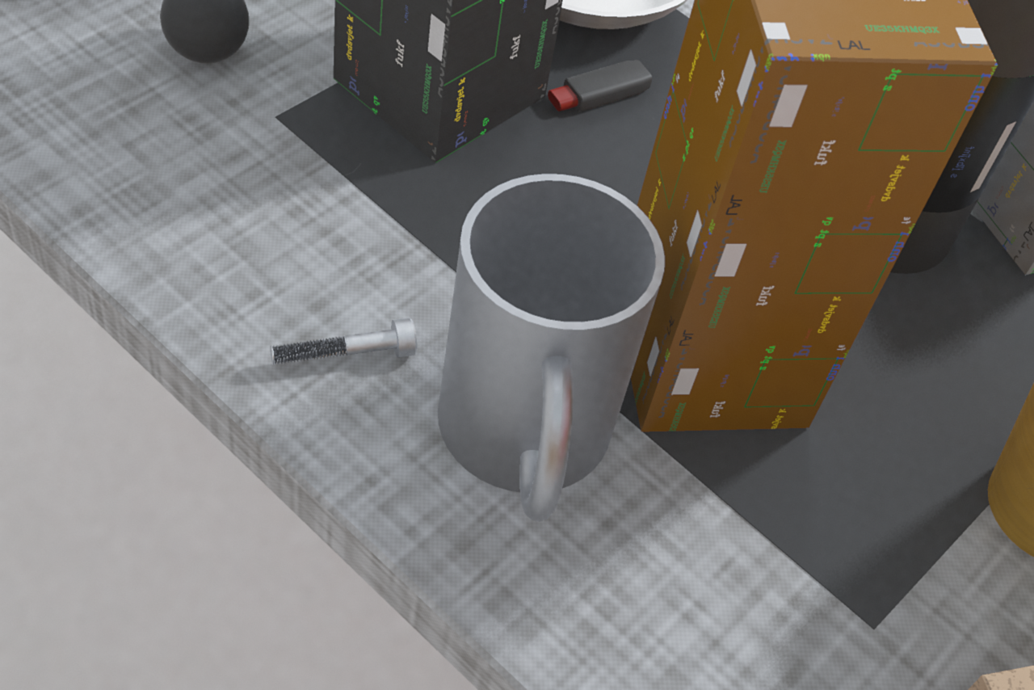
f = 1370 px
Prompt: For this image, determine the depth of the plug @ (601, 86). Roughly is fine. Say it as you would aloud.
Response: Sixty-five centimetres

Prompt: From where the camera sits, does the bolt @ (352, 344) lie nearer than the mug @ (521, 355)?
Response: Nope

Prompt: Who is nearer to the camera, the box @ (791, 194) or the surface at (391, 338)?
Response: The box @ (791, 194)

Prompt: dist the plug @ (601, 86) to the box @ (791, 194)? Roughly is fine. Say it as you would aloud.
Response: Twenty-three centimetres

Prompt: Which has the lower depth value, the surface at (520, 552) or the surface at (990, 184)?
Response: The surface at (520, 552)

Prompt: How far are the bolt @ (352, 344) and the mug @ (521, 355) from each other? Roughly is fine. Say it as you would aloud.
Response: Eleven centimetres

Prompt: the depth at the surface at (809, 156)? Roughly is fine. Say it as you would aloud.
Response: Forty-two centimetres

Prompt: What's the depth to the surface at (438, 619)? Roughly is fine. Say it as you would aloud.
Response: Forty-nine centimetres

